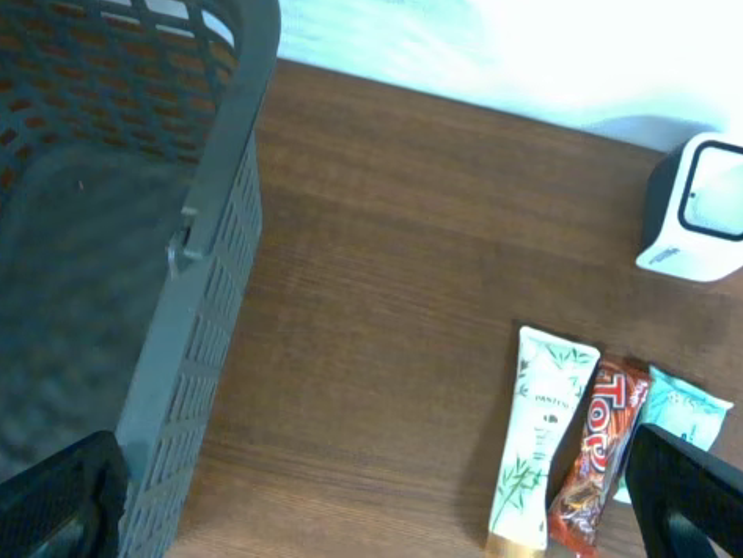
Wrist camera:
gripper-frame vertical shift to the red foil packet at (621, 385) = Down 22.8 centimetres.
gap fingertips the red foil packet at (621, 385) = 44.6 centimetres.
